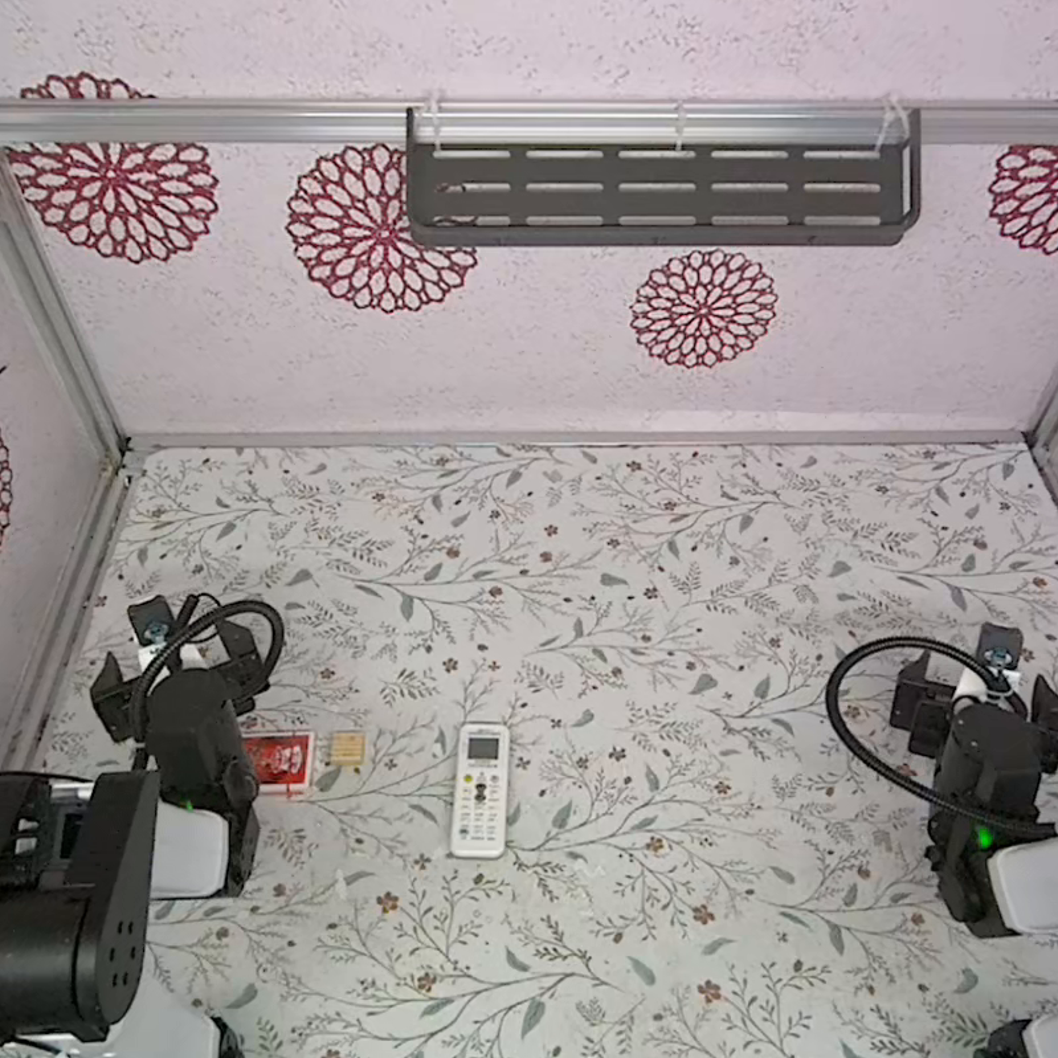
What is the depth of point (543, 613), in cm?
107.3
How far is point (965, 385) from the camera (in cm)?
123.2
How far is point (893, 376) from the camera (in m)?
1.23
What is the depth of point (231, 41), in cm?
90.1
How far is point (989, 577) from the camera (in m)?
1.11
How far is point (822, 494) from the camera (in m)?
1.18
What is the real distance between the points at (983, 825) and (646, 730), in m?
0.34
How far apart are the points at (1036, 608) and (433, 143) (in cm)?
80.2
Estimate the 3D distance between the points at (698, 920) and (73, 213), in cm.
94.0
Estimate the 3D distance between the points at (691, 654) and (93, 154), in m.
0.79
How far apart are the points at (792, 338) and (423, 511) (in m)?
0.49
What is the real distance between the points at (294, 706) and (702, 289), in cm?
64.3
